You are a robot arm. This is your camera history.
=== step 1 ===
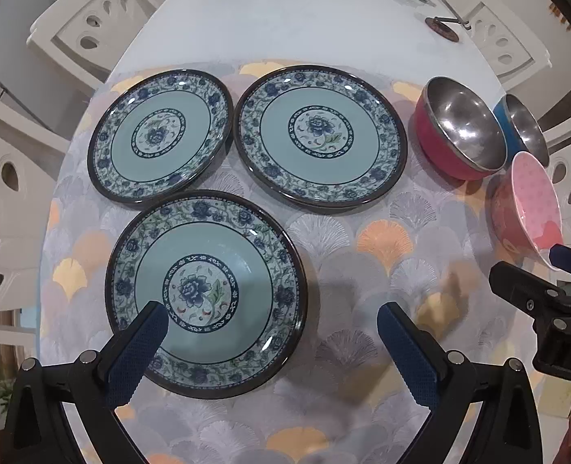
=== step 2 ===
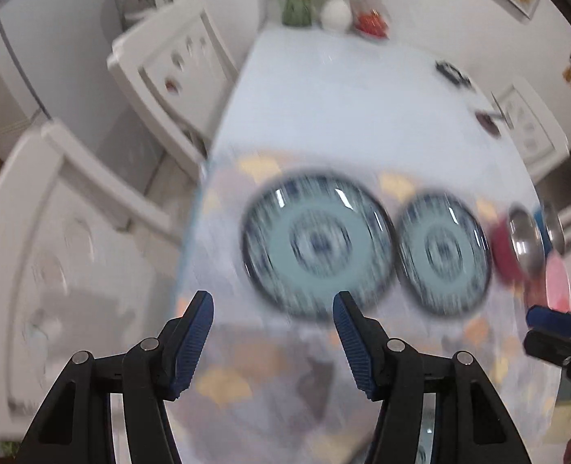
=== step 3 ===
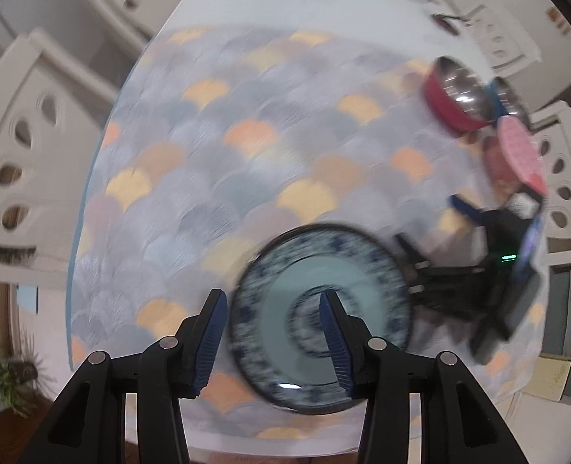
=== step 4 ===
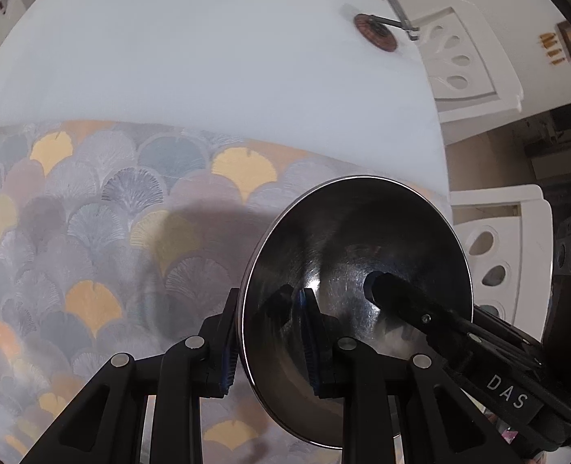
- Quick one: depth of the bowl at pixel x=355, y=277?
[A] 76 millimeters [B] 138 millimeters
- B
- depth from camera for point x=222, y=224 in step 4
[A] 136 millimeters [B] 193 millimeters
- B
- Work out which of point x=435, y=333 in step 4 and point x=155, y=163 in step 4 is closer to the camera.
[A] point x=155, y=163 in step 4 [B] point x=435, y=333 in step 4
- B
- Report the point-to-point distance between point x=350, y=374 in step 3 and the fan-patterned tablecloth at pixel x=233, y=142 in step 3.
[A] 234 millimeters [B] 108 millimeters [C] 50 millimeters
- A
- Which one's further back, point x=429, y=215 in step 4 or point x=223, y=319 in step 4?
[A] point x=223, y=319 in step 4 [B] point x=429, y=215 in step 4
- B
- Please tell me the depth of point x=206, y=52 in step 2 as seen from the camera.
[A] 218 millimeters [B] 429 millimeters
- B
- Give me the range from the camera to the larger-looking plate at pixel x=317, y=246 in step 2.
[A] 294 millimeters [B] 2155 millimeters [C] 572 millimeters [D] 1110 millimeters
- A
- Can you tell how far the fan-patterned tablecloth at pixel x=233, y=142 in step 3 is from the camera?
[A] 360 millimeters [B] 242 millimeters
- B
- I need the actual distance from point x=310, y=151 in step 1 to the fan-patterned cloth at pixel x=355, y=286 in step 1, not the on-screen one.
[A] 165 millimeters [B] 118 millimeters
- B
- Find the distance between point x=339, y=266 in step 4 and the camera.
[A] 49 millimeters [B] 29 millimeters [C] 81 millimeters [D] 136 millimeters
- D
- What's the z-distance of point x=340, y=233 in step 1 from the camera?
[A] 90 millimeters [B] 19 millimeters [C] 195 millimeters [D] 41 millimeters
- C
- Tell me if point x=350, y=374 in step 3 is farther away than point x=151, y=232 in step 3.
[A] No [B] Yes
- A
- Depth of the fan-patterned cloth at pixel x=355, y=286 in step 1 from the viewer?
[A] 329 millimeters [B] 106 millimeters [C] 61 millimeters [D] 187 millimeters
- D
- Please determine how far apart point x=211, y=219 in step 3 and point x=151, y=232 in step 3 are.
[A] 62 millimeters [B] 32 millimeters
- A
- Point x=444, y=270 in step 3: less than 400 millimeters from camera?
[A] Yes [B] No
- A
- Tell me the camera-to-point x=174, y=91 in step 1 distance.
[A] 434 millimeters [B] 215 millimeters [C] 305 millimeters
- B
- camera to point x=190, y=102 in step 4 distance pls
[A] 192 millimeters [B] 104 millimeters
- A
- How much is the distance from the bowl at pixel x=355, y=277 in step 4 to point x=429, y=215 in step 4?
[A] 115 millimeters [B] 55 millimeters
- B
